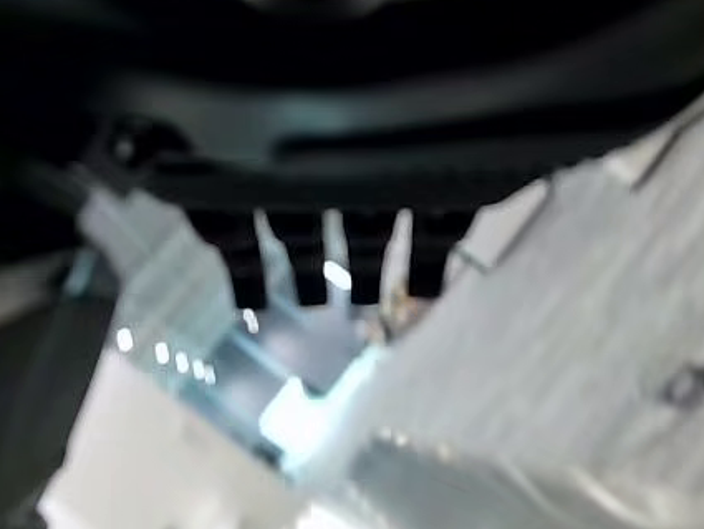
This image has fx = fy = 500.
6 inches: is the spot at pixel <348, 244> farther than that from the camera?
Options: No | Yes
No
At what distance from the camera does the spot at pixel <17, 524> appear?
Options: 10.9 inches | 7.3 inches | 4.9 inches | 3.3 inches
3.3 inches
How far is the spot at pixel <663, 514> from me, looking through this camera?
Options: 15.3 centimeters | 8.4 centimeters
15.3 centimeters
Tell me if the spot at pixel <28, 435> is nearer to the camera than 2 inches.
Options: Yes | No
No
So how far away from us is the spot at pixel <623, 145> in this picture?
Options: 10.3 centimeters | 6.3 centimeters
6.3 centimeters
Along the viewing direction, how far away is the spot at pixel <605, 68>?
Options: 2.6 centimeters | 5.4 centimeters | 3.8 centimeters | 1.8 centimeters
5.4 centimeters
